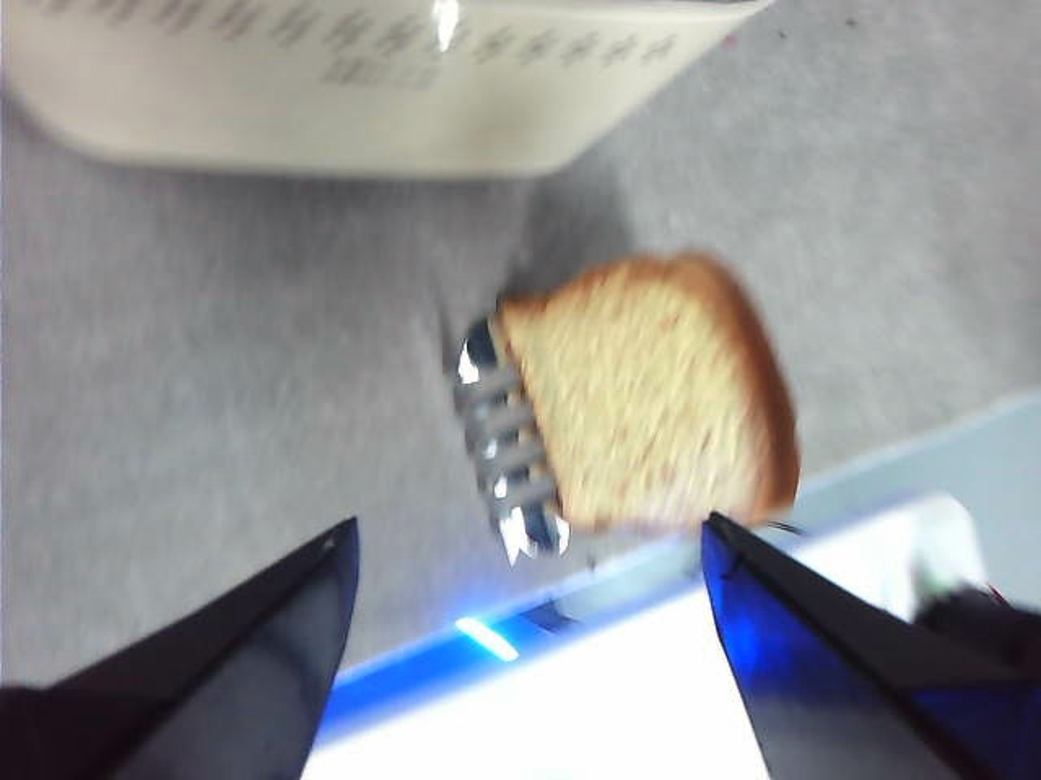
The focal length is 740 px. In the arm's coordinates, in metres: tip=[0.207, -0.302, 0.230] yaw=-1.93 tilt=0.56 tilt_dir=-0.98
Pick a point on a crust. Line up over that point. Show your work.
Crust: at (706, 280)
Going straight down, the gripper lands at: (371, 488)
Gap right in the picture ≈ 0.101 m
Gap up in the picture ≈ 0.078 m
Picture right, in the arm's axes = (cos(yaw), sin(yaw)) = (cos(-1.93), sin(-1.93)) = (-0.352, -0.936)
Picture up, in the arm's axes = (-sin(yaw), cos(yaw)) = (0.936, -0.352)
Move = gap right × picture right + gap up × picture up = 0.101 × (-0.352, -0.936) + 0.078 × (0.936, -0.352) = (0.037, -0.122) m
Target = tip + move = (0.207, -0.302) + (0.037, -0.122) = (0.244, -0.424) m
Distance to move = √(0.037² + (-0.122)²) = 0.127 m
Already lined up (within 0.02 m)? 0.127 ≥ 0.02, so no
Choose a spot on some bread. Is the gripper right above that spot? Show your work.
Bread: at (644, 361)
Going straight down, the gripper lands at: (371, 488)
Gap right in the picture ≈ 0.089 m
Gap up in the picture ≈ 0.050 m
Picture right, in the arm's axes = (cos(yaw), sin(yaw)) = (cos(-1.93), sin(-1.93)) = (-0.352, -0.936)
Picture up, in the arm's axes = (-sin(yaw), cos(yaw)) = (0.936, -0.352)
Move = gap right × picture right + gap up × picture up = 0.089 × (-0.352, -0.936) + 0.050 × (0.936, -0.352) = (0.015, -0.101) m
Target = tip + move = (0.207, -0.302) + (0.015, -0.101) = (0.222, -0.403) m
Distance to move = √(0.015² + (-0.101)²) = 0.102 m
Lined up (within 0.02 m)? 0.102 ≥ 0.02, so no
